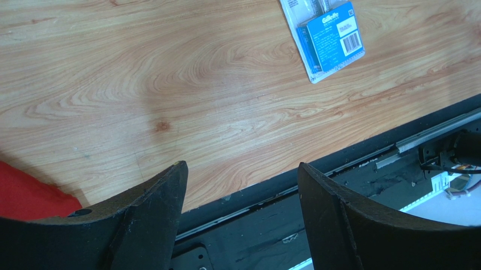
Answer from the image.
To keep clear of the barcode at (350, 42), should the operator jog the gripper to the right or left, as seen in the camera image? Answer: left
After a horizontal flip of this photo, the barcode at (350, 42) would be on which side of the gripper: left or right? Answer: left
